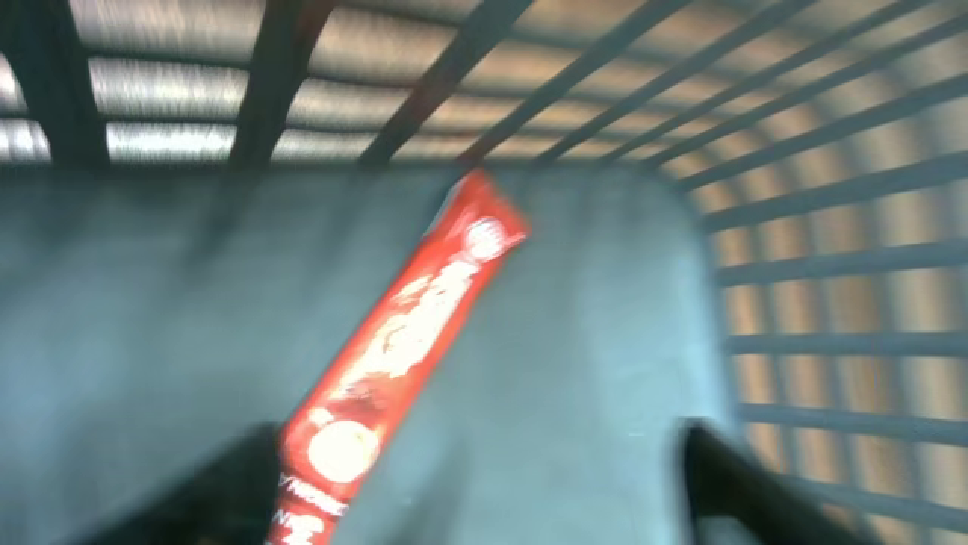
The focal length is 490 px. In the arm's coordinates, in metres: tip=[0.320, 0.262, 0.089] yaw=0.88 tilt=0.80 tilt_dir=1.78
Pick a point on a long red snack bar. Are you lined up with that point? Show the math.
Long red snack bar: pixel (401, 341)
Going straight down, the gripper lands at: (351, 403)
Gap right in the picture ≈ 0.017 m
Gap up in the picture ≈ 0.020 m
Picture right, in the arm's axes = (cos(yaw), sin(yaw)) = (cos(0.88), sin(0.88)) = (0.637, 0.771)
Picture up, in the arm's axes = (-sin(yaw), cos(yaw)) = (-0.771, 0.637)
Move = gap right × picture right + gap up × picture up = 0.017 × (0.637, 0.771) + 0.020 × (-0.771, 0.637) = (-0.005, 0.026) m
Goal = tip + move = (0.320, 0.262) + (-0.005, 0.026) = (0.315, 0.288) m
Length of the move = √((-0.005)² + 0.026²) = 0.026 m
Lined up (within 0.02 m)? 0.026 ≥ 0.02, so no
